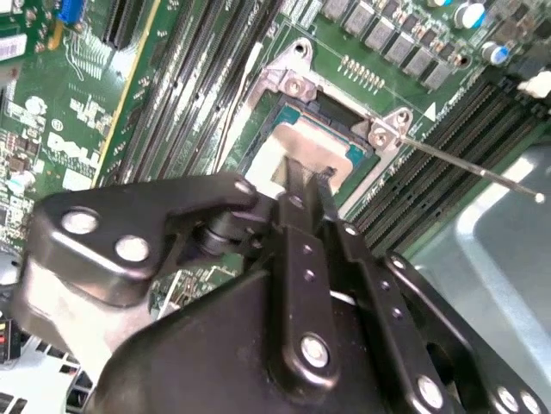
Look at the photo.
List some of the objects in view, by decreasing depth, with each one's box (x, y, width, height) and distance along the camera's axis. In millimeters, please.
1. gray metal panel: [0, 337, 78, 77]; 223 mm
2. black memory slot: [183, 0, 99, 175]; 171 mm
3. blue-topped capacitor: [5, 171, 30, 24]; 171 mm
4. gray metal panel: [412, 146, 139, 263]; 160 mm
5. green motherboard: [0, 0, 551, 253]; 154 mm
6. black memory slot: [355, 79, 141, 152]; 145 mm
7. black memory slot: [158, 0, 97, 178]; 142 mm
8. black memory slot: [119, 0, 82, 181]; 140 mm
9. black memory slot: [135, 0, 91, 181]; 137 mm
10. blue-topped capacitor: [481, 41, 29, 25]; 134 mm
11. black memory slot: [102, 0, 43, 50]; 127 mm
12. blue-topped capacitor: [454, 3, 32, 25]; 126 mm

